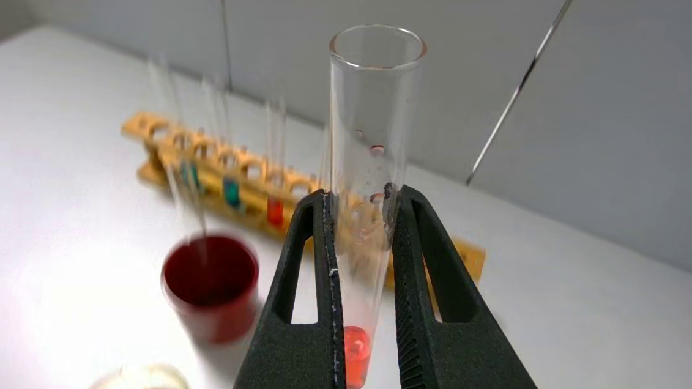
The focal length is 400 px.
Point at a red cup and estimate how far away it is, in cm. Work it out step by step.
Pixel: (210, 288)
Edge pixels: (210, 235), (210, 342)
Size in the image = 342 - 235 = 107 px
Actual size ≈ 9.8 cm
Distance from the camera = focal length · actual size / size in the image = 400 · 9.8 / 107 = 36.6 cm
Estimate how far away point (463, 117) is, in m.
0.504
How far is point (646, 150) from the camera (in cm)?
43.5
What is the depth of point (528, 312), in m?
0.453
